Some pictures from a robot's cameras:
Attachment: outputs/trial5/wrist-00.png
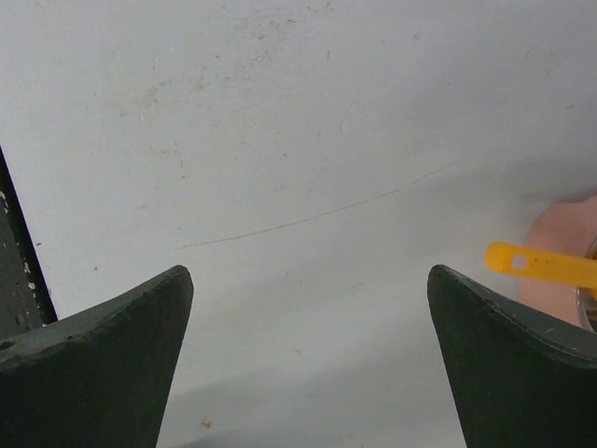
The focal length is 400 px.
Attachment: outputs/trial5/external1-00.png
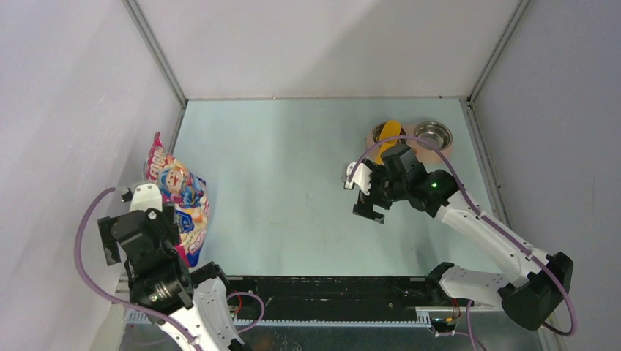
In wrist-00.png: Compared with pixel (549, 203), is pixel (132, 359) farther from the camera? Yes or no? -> no
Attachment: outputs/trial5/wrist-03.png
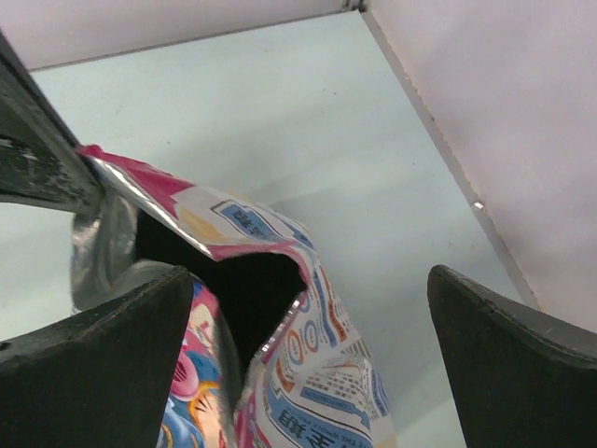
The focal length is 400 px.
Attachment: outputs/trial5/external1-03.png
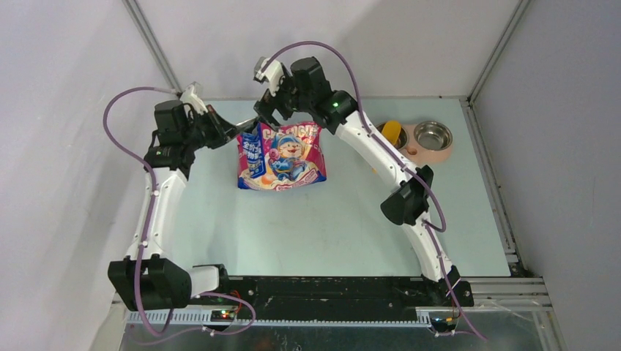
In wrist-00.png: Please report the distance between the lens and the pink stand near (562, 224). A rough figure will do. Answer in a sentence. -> The camera is 35 centimeters from the pink stand near (562, 224).
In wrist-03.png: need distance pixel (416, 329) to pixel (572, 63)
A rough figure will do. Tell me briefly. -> Around 32 centimeters, point to point.
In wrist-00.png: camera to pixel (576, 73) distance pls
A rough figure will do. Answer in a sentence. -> It's roughly 36 centimeters from the lens.
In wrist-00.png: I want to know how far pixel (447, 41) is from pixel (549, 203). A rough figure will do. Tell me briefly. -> roughly 18 centimeters
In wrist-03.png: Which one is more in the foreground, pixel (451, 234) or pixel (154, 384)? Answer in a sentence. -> That's pixel (154, 384).
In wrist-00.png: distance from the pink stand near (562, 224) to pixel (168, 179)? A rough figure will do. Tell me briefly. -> Roughly 34 centimeters.
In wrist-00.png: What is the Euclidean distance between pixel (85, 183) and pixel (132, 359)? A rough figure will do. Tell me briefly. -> 23 centimeters
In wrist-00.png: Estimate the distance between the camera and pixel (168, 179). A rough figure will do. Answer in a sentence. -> Its depth is about 30 centimeters.
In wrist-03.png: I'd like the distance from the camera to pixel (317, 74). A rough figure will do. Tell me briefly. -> Close to 57 centimeters.
